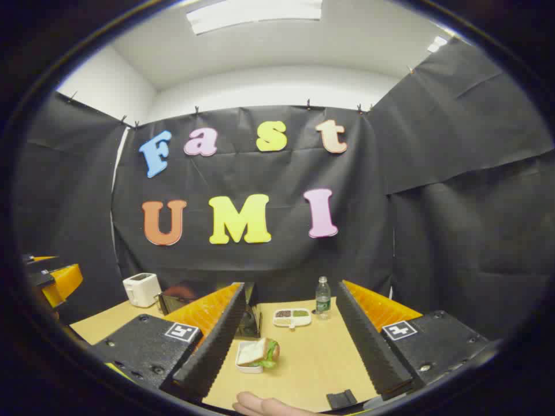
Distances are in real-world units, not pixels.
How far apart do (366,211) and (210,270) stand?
3.277 ft

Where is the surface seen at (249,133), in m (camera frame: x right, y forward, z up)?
(-0.183, 1.099, 0.543)

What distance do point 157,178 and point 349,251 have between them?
4.270 ft

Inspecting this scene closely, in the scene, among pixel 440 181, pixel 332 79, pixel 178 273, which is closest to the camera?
pixel 440 181

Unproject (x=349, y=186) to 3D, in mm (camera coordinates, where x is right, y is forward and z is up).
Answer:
(431, 1047, 150)

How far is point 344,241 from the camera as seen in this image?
3.330 feet

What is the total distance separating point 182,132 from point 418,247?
1.642 meters

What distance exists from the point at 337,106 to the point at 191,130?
1.077 meters

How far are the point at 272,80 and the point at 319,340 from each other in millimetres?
2072

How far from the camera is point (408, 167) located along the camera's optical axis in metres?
0.781

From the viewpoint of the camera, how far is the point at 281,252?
39.61 inches

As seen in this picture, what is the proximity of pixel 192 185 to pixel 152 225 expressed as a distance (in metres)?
0.379

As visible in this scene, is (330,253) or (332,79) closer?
(330,253)

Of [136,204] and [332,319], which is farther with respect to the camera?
[136,204]

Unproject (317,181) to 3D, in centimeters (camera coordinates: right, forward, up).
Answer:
(23.3, 106.7, 17.7)

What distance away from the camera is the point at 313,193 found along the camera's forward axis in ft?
3.437

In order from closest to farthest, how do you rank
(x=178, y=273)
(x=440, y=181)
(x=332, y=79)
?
(x=440, y=181) → (x=178, y=273) → (x=332, y=79)

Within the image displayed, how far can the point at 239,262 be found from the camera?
990 millimetres

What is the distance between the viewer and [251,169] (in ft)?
3.532

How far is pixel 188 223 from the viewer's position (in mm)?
994

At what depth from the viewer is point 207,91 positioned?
53.92 inches

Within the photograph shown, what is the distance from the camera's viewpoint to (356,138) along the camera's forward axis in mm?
1070

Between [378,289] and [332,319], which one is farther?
[378,289]
